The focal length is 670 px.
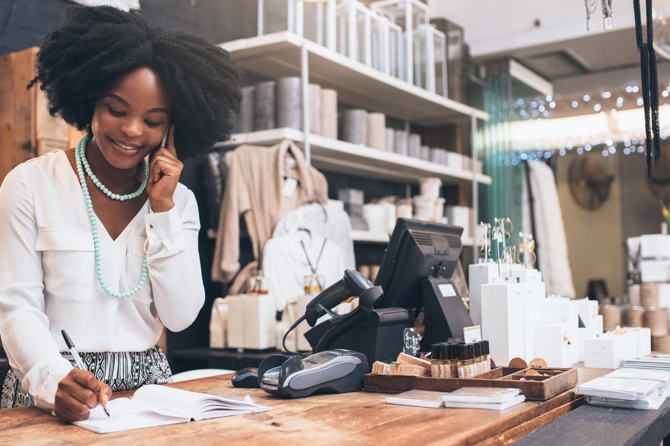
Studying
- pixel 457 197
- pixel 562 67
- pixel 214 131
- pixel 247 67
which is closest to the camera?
pixel 214 131

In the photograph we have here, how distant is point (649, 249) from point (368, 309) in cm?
209

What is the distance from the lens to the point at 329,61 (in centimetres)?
359

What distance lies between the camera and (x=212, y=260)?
351cm

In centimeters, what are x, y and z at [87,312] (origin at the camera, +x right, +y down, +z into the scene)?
(-56, 20, 150)

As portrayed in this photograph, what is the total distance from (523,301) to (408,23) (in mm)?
3114

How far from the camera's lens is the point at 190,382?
163cm

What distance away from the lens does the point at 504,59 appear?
18.9 ft

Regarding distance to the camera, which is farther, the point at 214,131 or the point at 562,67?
the point at 562,67

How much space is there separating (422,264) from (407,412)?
68cm

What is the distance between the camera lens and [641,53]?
1.73 m

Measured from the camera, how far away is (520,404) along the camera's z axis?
131cm

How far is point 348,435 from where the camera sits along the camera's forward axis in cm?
103

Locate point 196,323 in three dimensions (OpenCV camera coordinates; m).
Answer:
(-0.71, 0.52, 3.43)

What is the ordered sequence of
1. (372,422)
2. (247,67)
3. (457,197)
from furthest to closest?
1. (457,197)
2. (247,67)
3. (372,422)

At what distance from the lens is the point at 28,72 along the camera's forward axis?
2526mm

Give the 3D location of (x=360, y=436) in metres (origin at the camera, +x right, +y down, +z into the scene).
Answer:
(0.04, 0.33, 1.02)

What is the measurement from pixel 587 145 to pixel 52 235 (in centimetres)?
744

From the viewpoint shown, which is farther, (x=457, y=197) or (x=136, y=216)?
(x=457, y=197)

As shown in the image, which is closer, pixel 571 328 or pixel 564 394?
pixel 564 394

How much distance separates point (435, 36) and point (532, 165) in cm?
157

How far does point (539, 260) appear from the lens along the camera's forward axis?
558 cm

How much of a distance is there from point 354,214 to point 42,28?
6.28 feet
